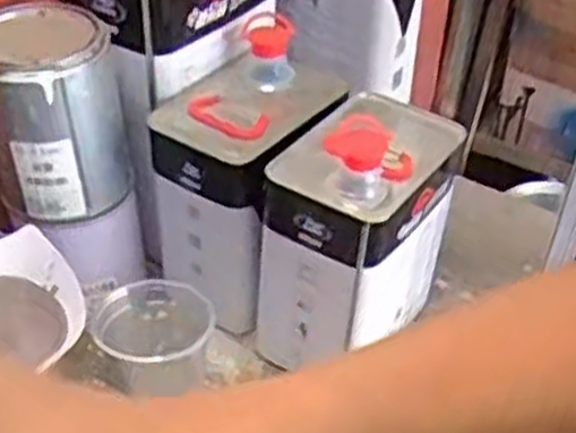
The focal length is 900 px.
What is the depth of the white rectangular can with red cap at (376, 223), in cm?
75.9
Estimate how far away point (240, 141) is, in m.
0.750
